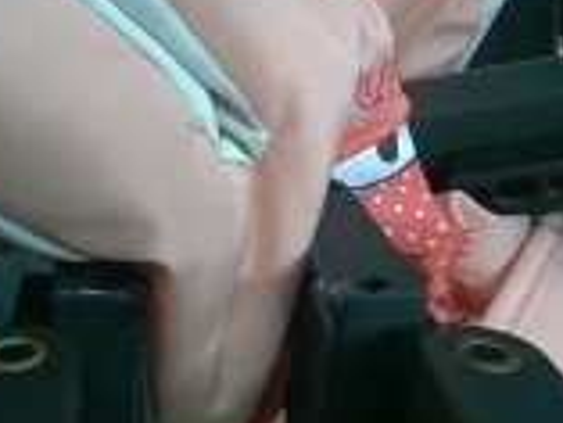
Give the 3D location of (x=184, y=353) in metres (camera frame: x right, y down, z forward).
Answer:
(-0.010, 0.015, 0.081)

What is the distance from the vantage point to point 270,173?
81mm

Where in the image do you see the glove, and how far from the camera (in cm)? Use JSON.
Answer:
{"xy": [91, 48], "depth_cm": 7.0}

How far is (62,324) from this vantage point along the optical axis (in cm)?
7.4

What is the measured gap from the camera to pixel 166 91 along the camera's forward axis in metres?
0.074

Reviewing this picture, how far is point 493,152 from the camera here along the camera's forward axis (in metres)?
0.113

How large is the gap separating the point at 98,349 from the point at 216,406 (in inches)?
0.70

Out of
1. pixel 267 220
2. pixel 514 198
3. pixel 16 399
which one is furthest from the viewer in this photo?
pixel 514 198

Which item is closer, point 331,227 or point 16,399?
point 16,399

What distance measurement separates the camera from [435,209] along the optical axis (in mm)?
109

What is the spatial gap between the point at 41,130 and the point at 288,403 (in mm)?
41

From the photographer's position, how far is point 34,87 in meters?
0.067

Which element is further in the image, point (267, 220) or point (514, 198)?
point (514, 198)

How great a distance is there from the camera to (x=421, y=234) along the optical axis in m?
0.106

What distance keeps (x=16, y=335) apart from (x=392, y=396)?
3.7 cm

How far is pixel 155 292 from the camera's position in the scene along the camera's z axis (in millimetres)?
78

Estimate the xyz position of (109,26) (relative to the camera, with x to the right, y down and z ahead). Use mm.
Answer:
(-16, -17, 71)

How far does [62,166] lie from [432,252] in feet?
0.191
